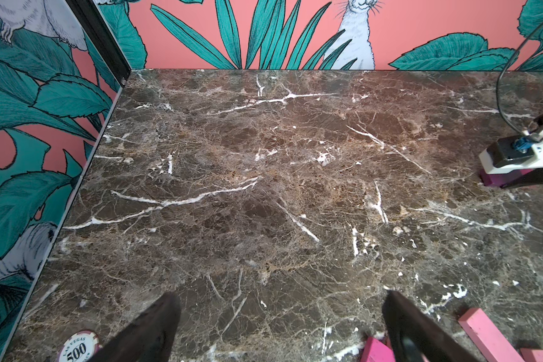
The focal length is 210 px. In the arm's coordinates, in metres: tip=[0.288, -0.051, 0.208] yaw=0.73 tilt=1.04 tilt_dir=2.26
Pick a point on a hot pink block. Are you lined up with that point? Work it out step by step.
Hot pink block: at (502, 356)
Where the gripper would land, going straight down: (271, 317)
Offset right in the picture: about 0.264 m
Offset up in the picture: about -0.038 m
Picture right, in the arm's axes = (cos(yaw), sin(yaw)) = (cos(0.73), sin(0.73)) = (0.745, 0.667)
Picture up, in the arm's axes = (-sin(yaw), cos(yaw)) = (-0.667, 0.745)
Move = offset right * picture right + offset up * picture up = 0.264 * (0.745, 0.667) + (-0.038) * (-0.667, 0.745) = (0.222, 0.148) m
New position = tip + move = (0.288, -0.051) + (0.222, 0.148) = (0.510, 0.097) m
Length of the move = sqrt(0.222^2 + 0.148^2) = 0.267 m
Lined up (within 0.02 m)? 0.267 >= 0.02, so no
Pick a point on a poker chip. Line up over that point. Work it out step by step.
Poker chip: at (81, 346)
Where the gripper would land, going straight down: (271, 317)
Offset right in the picture: about -0.213 m
Offset up in the picture: about -0.025 m
Picture right, in the arm's axes = (cos(yaw), sin(yaw)) = (cos(0.73), sin(0.73)) = (0.745, 0.667)
Picture up, in the arm's axes = (-sin(yaw), cos(yaw)) = (-0.667, 0.745)
Move = offset right * picture right + offset up * picture up = -0.213 * (0.745, 0.667) + (-0.025) * (-0.667, 0.745) = (-0.142, -0.161) m
New position = tip + move = (0.288, -0.051) + (-0.142, -0.161) = (0.146, -0.212) m
Length of the move = sqrt((-0.142)^2 + (-0.161)^2) = 0.215 m
Lined up before moving (within 0.02 m)? 0.215 >= 0.02, so no
